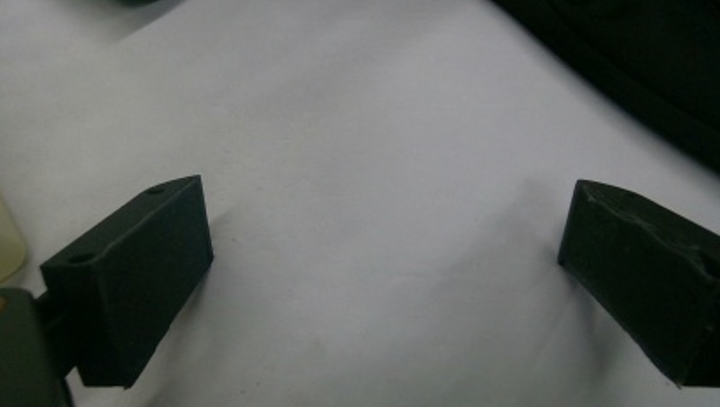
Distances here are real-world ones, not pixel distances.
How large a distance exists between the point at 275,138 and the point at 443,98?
0.054 m

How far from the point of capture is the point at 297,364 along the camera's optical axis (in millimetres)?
86

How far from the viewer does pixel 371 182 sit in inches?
4.20

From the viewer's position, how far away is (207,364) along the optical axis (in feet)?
0.282

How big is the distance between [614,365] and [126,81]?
6.17 inches

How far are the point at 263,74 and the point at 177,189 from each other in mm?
59

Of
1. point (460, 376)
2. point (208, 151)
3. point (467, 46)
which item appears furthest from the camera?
point (467, 46)

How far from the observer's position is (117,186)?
0.341 ft

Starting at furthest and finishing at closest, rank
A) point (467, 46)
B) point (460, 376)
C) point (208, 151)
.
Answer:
1. point (467, 46)
2. point (208, 151)
3. point (460, 376)

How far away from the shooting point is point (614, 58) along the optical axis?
0.126 meters

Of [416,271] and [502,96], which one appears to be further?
[502,96]

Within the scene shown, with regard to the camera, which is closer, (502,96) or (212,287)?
(212,287)

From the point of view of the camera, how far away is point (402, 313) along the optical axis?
0.092m

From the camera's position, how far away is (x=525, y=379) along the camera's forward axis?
86 mm

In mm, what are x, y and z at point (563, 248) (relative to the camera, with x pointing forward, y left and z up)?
(92, -50, -11)

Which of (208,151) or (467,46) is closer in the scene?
(208,151)

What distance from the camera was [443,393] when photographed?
0.085 metres

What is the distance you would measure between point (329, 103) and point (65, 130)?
7.8cm

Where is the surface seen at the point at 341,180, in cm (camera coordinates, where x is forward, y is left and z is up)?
(10.7, 0.5, 0.6)

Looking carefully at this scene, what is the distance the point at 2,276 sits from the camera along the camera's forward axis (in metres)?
0.090

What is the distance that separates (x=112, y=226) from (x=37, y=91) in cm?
8.5

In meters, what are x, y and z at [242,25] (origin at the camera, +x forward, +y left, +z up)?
(0.130, 0.040, 0.061)
